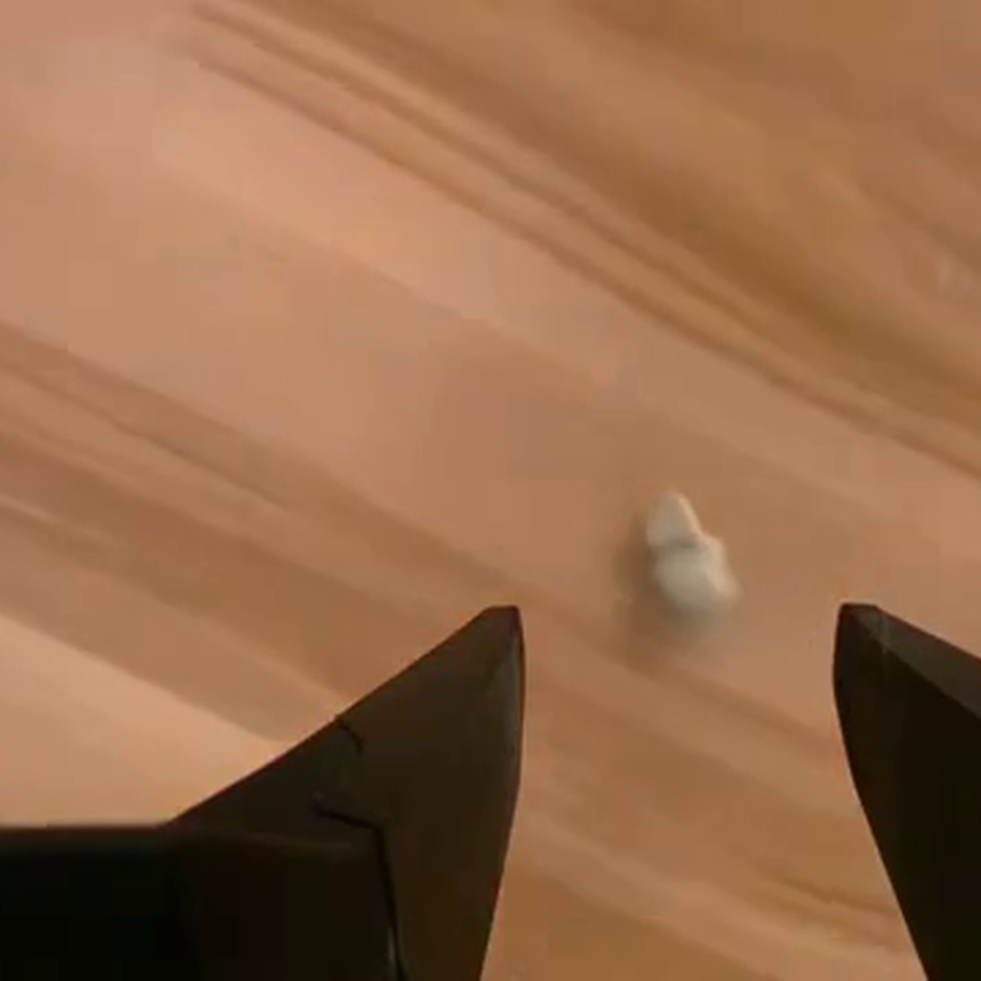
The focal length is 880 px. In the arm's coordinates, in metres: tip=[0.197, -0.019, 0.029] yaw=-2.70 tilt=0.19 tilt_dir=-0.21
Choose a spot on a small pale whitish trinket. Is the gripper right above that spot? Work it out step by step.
Small pale whitish trinket: at (690, 568)
Going straight down, the gripper lands at: (706, 550)
Error right in the picture ≈ -0.003 m
Error up in the picture ≈ -0.003 m
Picture right, in the arm's axes = (cos(yaw), sin(yaw)) = (cos(-2.70), sin(-2.70)) = (-0.904, -0.427)
Picture up, in the arm's axes = (-sin(yaw), cos(yaw)) = (0.427, -0.904)
Move = error right × picture right + error up × picture up = -0.003 × (-0.904, -0.427) + (-0.003) × (0.427, -0.904) = (0.001, 0.004) m
New position = tip + move = (0.197, -0.019) + (0.001, 0.004) = (0.198, -0.015) m
Length of the move = √(0.001² + 0.004²) = 0.004 m
Lined up (within 0.02 m)? 0.004 < 0.02, so yes
